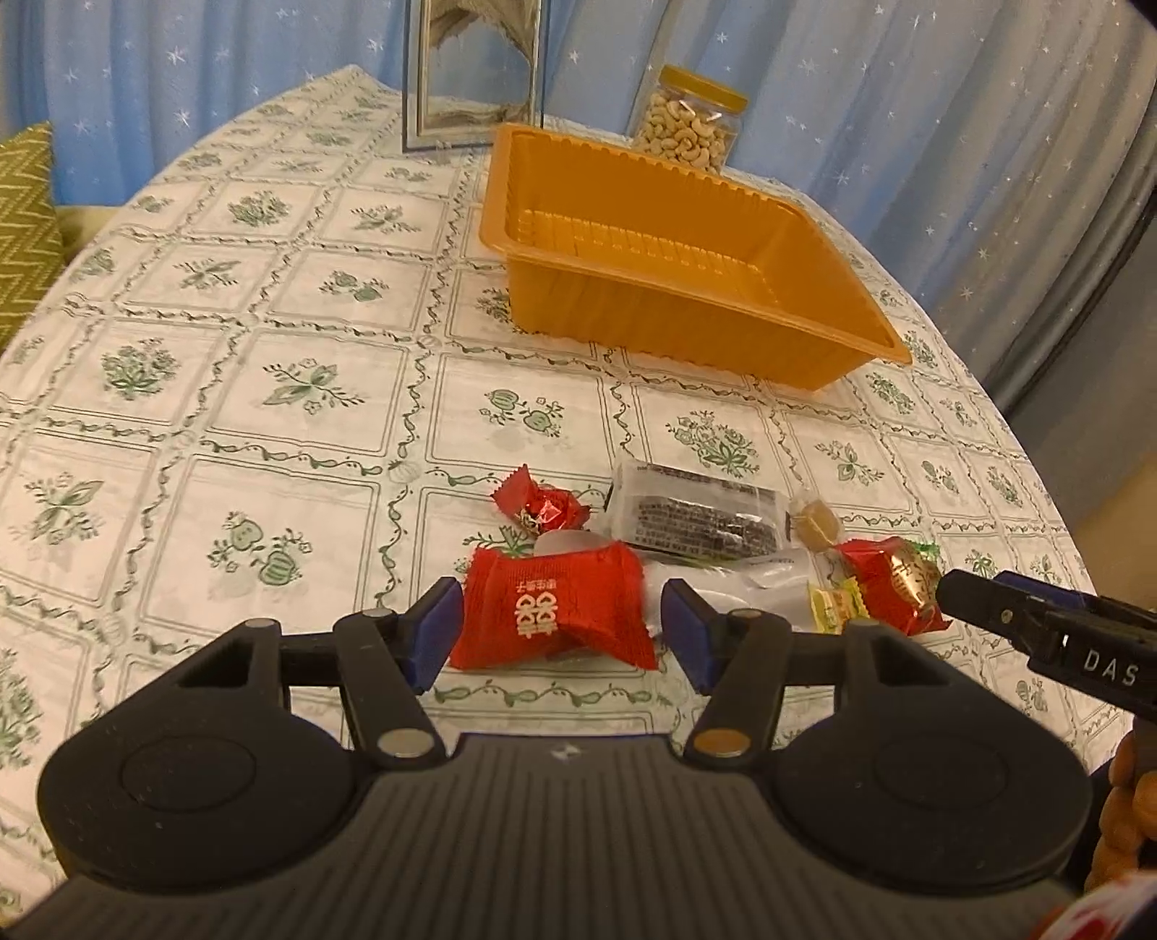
With the red packet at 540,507 as the destination, does the orange plastic tray at 628,249 travel closer to the camera or farther from the camera? Answer in JSON. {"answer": "closer"}
Quick check: is the red packet narrow enough for fingers that open to 4 centimetres? Answer in JSON. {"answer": true}
Is the orange plastic tray at 628,249 down or up from the red packet as it appears in the image? Answer in JSON. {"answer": "up"}
